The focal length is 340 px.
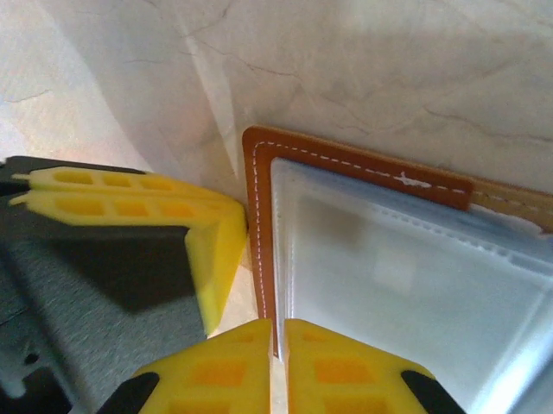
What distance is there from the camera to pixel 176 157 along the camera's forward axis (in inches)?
5.10

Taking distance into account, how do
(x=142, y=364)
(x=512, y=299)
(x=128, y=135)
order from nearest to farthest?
(x=512, y=299)
(x=142, y=364)
(x=128, y=135)

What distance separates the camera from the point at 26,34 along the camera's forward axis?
6.28 inches

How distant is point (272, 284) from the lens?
115mm

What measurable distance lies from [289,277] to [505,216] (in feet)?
0.196

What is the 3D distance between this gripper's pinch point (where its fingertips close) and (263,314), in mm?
40

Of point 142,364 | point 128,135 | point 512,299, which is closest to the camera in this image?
point 512,299

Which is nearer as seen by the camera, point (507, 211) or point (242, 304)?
point (507, 211)

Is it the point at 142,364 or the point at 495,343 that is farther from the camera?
the point at 142,364

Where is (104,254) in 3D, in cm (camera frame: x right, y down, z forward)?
(-3.6, 1.0, 7.2)

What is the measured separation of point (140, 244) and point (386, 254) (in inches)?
2.16

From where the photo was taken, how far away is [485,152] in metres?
0.063

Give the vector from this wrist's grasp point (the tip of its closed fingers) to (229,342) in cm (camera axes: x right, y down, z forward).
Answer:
(-1.1, -0.5, -1.8)

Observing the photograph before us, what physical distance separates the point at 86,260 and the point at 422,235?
69 millimetres

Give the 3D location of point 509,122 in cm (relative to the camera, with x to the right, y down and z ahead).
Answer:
(4.1, -1.5, 5.9)

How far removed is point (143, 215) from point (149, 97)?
55 mm

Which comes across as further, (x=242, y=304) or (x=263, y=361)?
(x=242, y=304)

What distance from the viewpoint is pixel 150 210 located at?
90 millimetres

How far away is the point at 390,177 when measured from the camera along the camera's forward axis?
0.239 ft

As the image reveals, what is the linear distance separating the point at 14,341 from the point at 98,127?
0.113 meters

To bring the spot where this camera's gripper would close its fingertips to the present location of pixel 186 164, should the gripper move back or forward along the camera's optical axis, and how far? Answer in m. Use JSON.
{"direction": "forward", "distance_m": 0.035}

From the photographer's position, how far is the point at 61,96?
168mm

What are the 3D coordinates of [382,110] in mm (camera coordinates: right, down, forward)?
(23, -21, 72)

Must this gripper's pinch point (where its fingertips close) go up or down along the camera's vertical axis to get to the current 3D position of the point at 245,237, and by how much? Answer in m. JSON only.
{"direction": "up", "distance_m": 0.025}

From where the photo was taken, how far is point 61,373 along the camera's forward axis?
7.8cm

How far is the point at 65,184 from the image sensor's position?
91 millimetres

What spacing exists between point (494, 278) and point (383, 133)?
0.036 m
